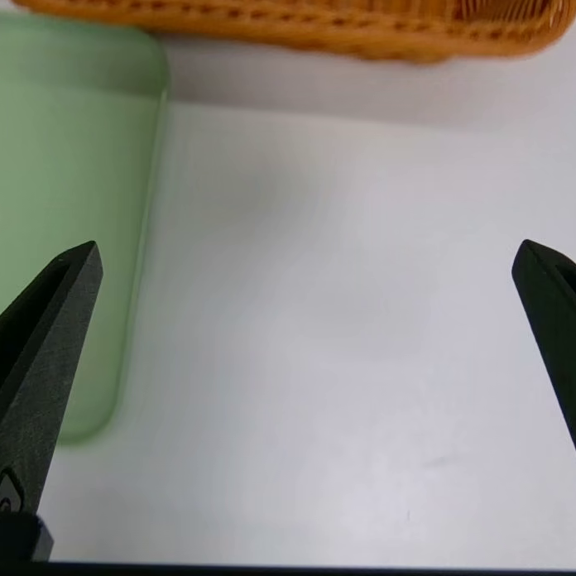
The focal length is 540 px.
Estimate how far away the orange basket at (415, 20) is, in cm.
26.5
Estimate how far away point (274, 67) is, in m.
0.351
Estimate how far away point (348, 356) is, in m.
0.335
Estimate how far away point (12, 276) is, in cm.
34.4
